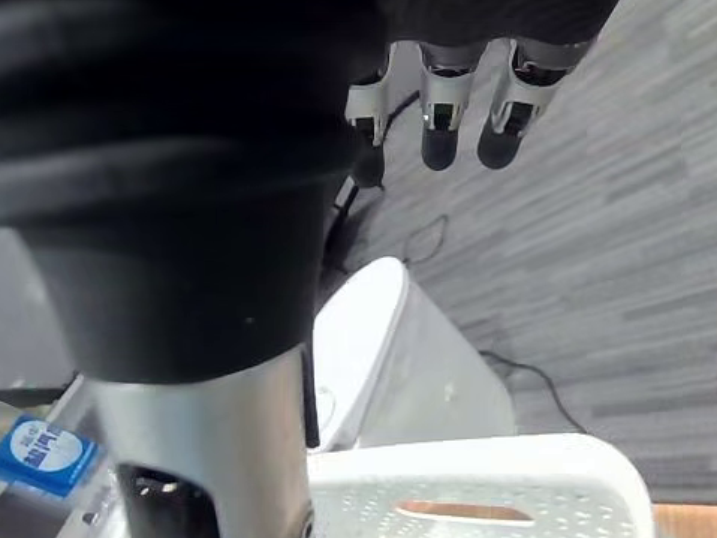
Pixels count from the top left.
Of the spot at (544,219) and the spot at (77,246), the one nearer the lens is the spot at (77,246).
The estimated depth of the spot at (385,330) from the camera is 754 millimeters.
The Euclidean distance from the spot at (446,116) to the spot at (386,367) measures 632 millimeters.
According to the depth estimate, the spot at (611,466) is 160 millimeters from the camera.
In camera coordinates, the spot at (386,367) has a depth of 732 millimeters.
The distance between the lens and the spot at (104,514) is 493 millimeters.
